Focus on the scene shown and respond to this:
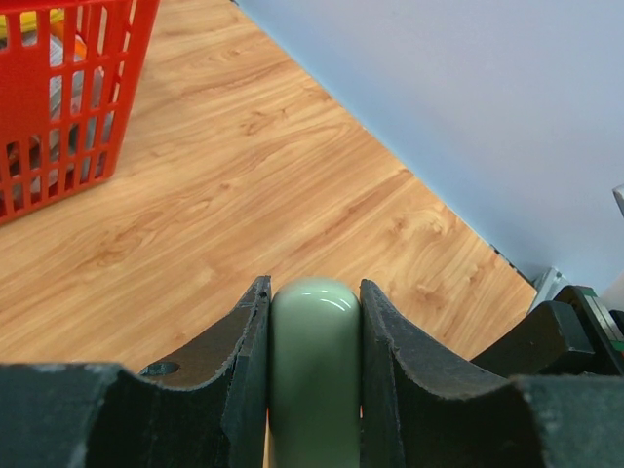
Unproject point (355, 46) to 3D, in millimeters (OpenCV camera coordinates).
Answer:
(68, -295, 661)

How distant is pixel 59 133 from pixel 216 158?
19.8 centimetres

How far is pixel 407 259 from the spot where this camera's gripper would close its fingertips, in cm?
39.7

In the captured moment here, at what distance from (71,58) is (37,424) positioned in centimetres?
30.2

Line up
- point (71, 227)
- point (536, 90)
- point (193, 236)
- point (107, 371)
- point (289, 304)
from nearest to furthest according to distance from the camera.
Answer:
point (107, 371) → point (289, 304) → point (71, 227) → point (193, 236) → point (536, 90)

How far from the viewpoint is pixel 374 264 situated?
50.4 centimetres

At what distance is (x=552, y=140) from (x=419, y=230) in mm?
210

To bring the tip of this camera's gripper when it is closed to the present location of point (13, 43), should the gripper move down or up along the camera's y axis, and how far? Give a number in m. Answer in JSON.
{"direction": "up", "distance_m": 0.124}

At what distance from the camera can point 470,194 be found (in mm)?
656

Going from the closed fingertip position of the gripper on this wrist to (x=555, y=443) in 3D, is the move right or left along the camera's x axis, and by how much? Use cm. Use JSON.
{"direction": "right", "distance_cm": 1.6}

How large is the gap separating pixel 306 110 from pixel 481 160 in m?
0.268

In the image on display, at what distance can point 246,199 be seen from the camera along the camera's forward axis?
0.485 m

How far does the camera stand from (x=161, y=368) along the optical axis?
0.074m

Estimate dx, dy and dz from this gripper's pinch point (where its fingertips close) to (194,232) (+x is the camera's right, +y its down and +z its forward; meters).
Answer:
(-0.123, -0.020, 0.287)

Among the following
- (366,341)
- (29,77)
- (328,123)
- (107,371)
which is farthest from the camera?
(328,123)

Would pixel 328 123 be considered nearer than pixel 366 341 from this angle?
No

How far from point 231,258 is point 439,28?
1.384ft

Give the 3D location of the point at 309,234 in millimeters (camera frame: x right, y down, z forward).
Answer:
(-3, 1, 492)

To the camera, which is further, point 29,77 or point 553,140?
point 553,140

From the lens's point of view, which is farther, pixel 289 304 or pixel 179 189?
pixel 179 189

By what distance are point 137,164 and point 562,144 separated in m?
0.524

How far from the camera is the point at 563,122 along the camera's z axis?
0.529 m

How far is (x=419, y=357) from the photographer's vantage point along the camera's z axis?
78 millimetres

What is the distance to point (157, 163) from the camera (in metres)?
0.466

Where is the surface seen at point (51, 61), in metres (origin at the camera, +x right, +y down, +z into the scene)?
(-0.165, -0.109, 0.269)

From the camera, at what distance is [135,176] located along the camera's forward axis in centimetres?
44.6

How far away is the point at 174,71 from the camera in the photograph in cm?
55.6
